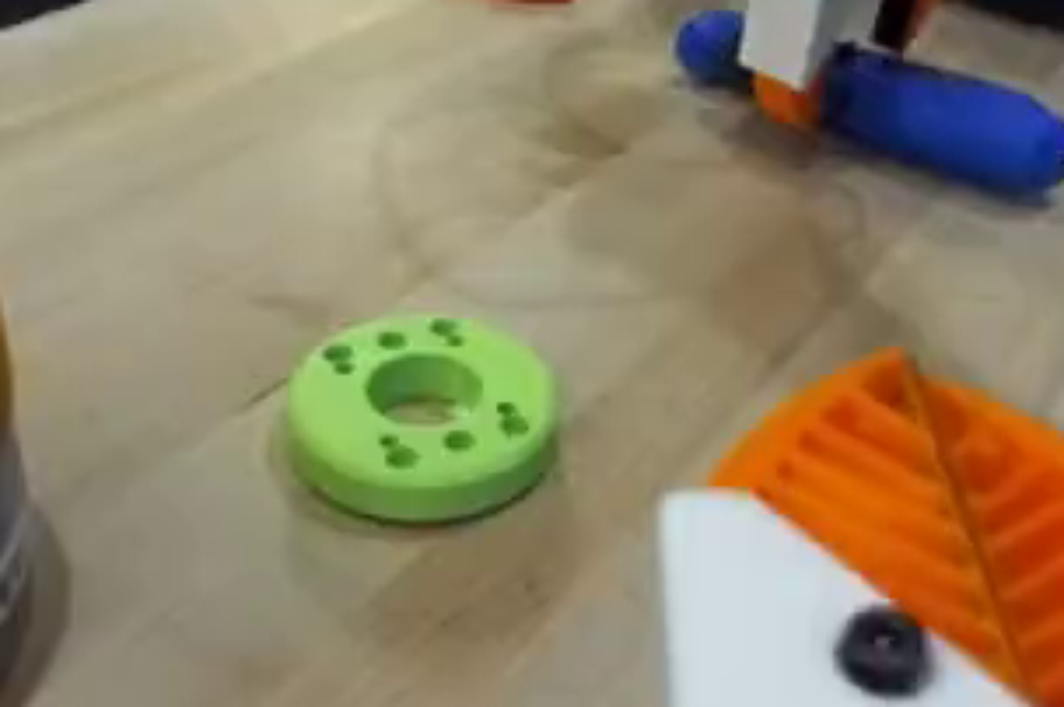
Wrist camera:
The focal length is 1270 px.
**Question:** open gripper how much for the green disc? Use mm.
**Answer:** ~85 mm

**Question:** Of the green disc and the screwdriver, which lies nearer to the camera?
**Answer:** The green disc

